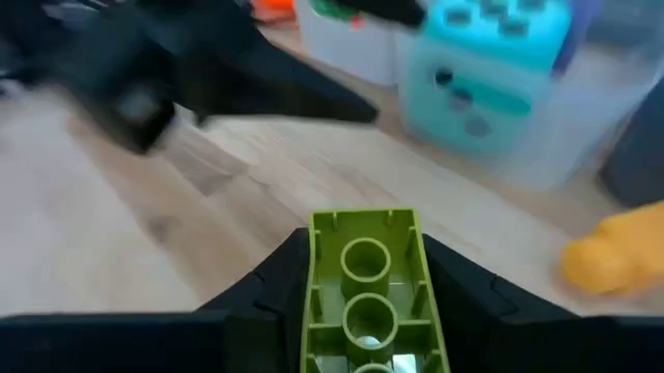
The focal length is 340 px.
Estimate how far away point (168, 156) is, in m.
0.27
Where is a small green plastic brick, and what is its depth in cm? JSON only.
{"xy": [371, 332], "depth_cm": 8.5}
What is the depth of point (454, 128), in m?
0.23
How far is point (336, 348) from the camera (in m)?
0.08
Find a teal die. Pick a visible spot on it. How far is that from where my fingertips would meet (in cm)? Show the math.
Where the fingertips would meet: at (366, 246), depth ≈ 10.9 cm
Teal die: at (485, 50), depth ≈ 19.1 cm
Forward = object depth − fingertip depth = 19.1 − 10.9 = 8.2 cm
Right of the fingertips ≈ 7.5 cm
Down from the fingertips ≈ -9.7 cm
Straight-line distance = √(forward² + right² + down²) = √(8.2² + 7.5² + (-9.7)²) = 14.8 cm
